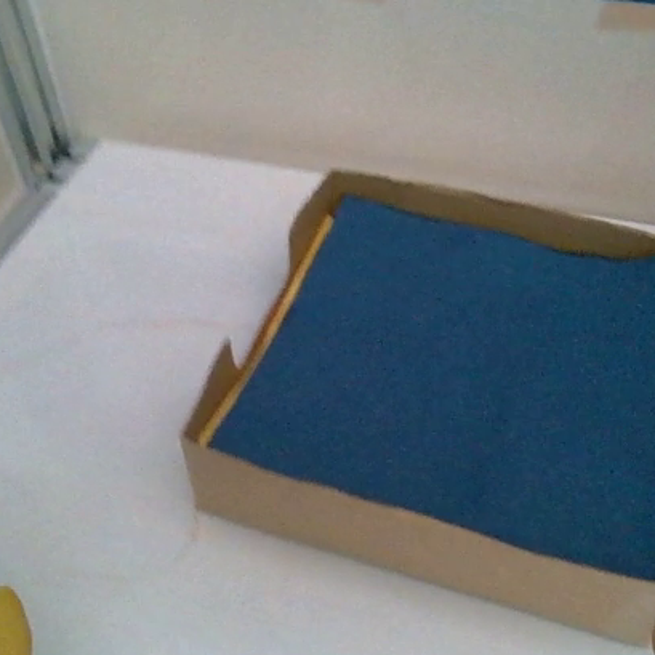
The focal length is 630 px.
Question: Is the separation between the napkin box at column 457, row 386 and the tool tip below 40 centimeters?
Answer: yep

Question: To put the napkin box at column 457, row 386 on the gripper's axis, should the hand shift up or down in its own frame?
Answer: down

